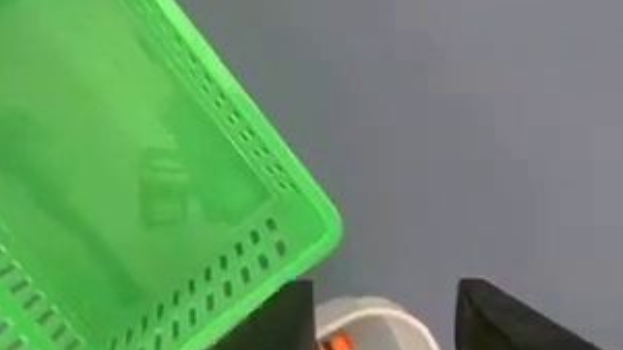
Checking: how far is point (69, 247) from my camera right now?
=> 24.4 cm
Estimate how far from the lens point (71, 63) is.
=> 24.0 cm
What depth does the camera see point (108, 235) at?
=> 24.5 cm
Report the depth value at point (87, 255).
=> 24.5 cm
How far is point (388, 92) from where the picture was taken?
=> 24.9 cm
